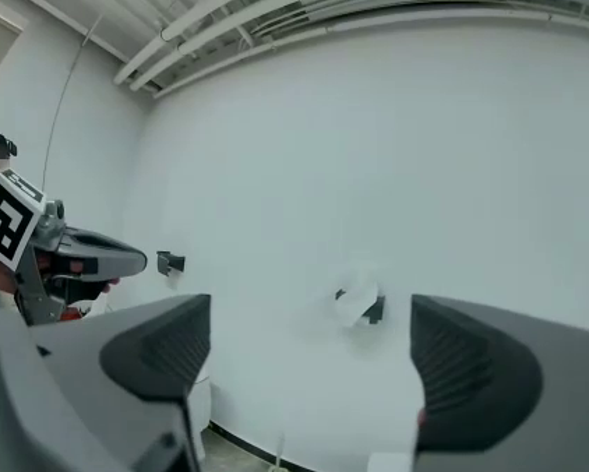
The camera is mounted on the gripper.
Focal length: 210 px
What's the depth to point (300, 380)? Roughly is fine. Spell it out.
Eighty-five centimetres
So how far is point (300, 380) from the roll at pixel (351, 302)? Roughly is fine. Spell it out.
Forty-six centimetres
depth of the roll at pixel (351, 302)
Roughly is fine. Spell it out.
Sixty-nine centimetres
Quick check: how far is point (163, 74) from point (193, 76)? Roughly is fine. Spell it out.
Seventy centimetres
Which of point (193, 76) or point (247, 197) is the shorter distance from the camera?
Point (247, 197)
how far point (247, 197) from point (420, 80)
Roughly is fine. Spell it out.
One hundred centimetres
